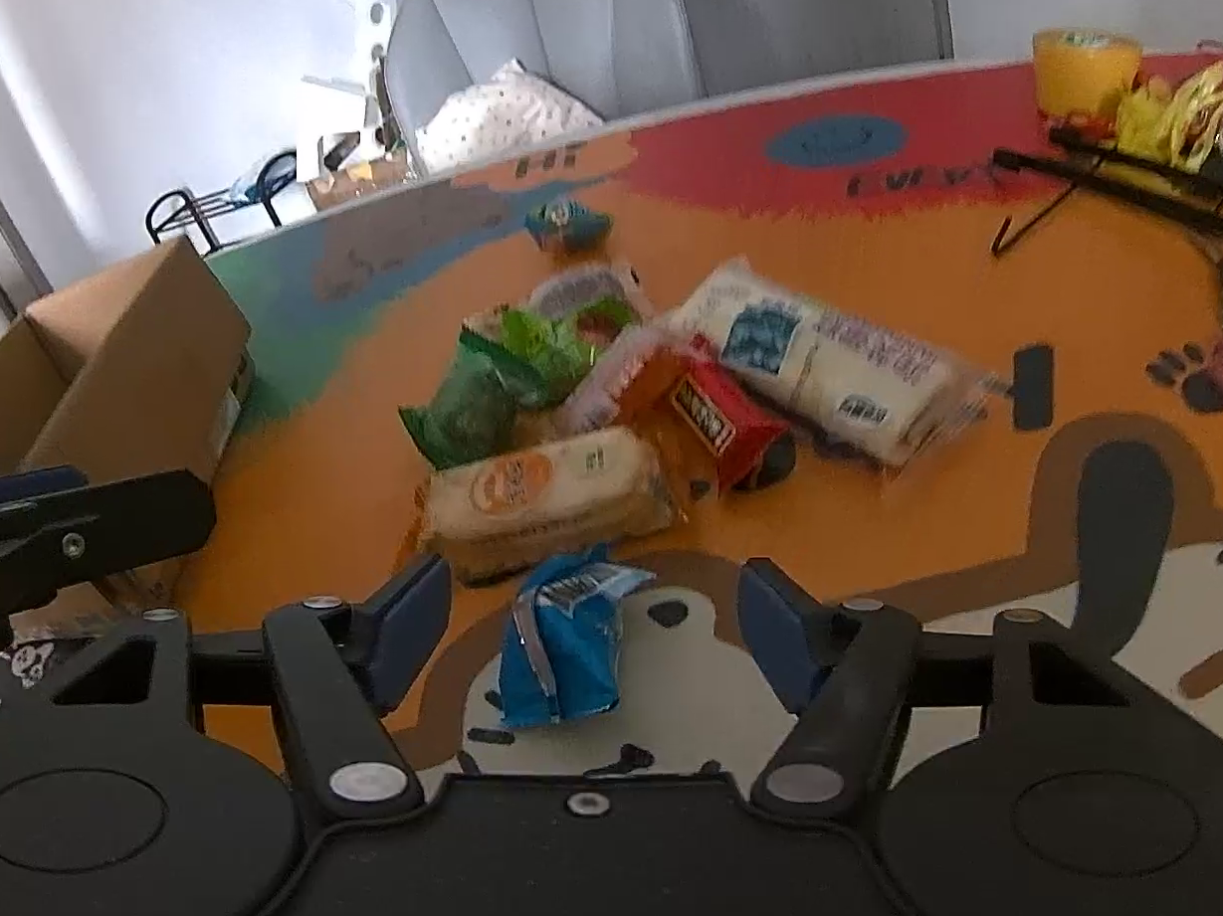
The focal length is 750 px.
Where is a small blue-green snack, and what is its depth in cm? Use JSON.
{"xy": [564, 226], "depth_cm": 40.4}
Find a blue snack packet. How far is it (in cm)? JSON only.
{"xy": [564, 630], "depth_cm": 19.6}
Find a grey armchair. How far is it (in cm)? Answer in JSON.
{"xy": [580, 1], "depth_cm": 101.9}
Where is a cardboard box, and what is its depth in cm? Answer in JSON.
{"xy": [127, 374], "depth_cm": 29.7}
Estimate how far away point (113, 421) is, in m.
0.28
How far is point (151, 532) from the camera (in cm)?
13.9
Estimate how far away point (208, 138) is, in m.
2.14
